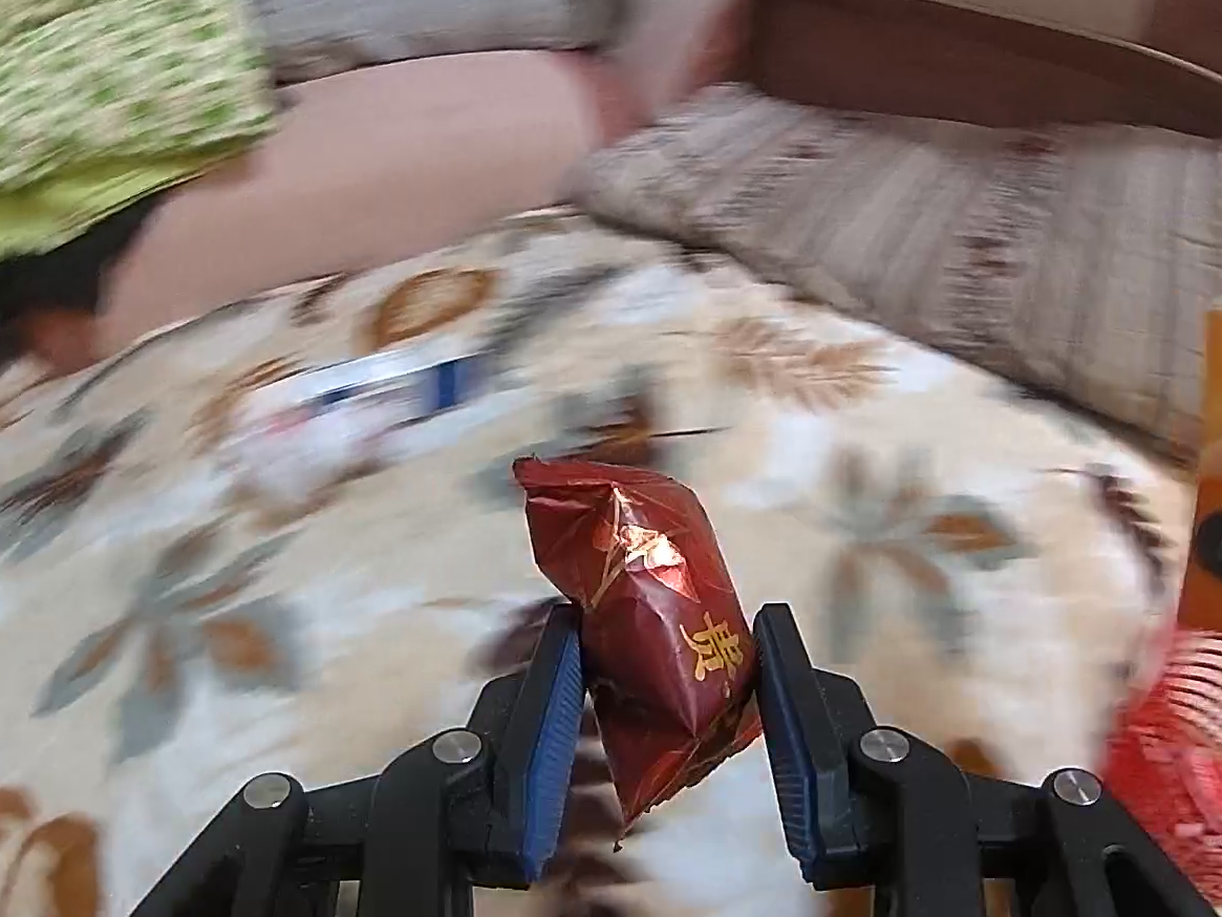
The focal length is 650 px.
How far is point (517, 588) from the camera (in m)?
0.29
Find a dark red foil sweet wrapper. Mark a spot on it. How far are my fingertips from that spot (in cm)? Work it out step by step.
Where the fingertips would meet: at (670, 624), depth ~ 13.1 cm
Dark red foil sweet wrapper: at (625, 541), depth ~ 11.2 cm
Ahead = object depth - fingertip depth = 11.2 - 13.1 = -1.9 cm
Right of the fingertips ~ -0.8 cm
Down from the fingertips ~ -2.0 cm
Distance = sqrt(ahead**2 + right**2 + down**2) = sqrt((-1.9)**2 + (-0.8)**2 + (-2.0)**2) = 2.9 cm
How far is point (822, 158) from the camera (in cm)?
66.1
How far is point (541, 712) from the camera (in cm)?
8.0
